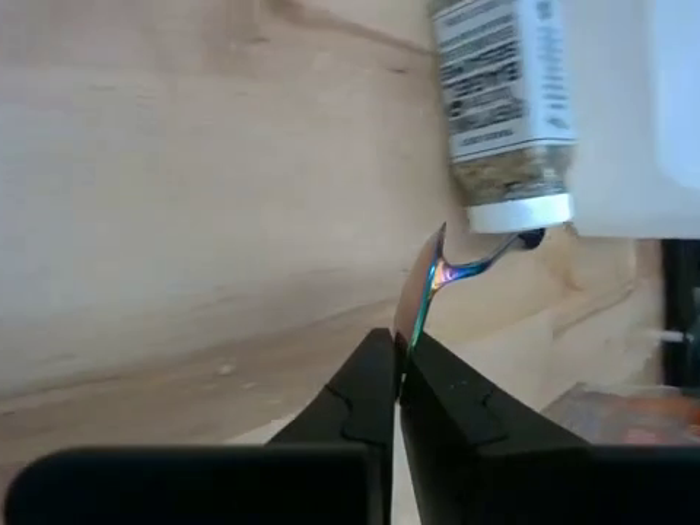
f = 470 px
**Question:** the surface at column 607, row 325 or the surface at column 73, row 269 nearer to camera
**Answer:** The nearer to the camera, of the surface at column 607, row 325 and the surface at column 73, row 269, is the surface at column 73, row 269.

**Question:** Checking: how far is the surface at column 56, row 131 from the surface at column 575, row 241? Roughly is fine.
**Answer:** The surface at column 575, row 241 lies at a distance from the surface at column 56, row 131 of about 314 mm.

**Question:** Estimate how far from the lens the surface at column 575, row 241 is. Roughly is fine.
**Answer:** The surface at column 575, row 241 sits 325 mm from the camera.

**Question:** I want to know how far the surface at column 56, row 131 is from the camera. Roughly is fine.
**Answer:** The photo places the surface at column 56, row 131 at a depth of 103 mm.

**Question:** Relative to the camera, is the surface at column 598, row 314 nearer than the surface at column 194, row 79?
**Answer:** Nope

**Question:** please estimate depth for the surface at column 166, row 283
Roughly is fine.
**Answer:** The photo places the surface at column 166, row 283 at a depth of 120 mm.

